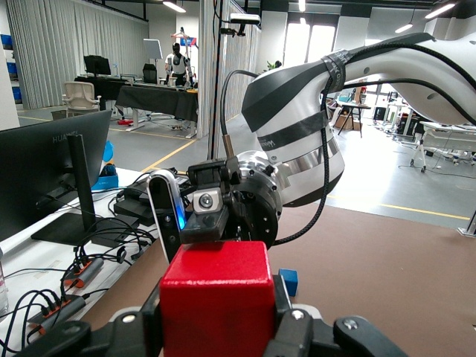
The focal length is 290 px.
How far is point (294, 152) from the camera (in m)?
0.380
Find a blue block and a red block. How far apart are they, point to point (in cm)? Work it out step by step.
Blue block: at (290, 275), depth ≈ 80.1 cm
Red block: at (217, 286), depth ≈ 11.6 cm
Gap in the image plane ≈ 26.4 cm
Depth gap = 80.1 - 11.6 = 68.5 cm
Distance = √(gap in the image plane² + depth gap²) = √(26.4² + 68.5²) = 73.4 cm
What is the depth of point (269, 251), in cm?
99.6
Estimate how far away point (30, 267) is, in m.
0.799
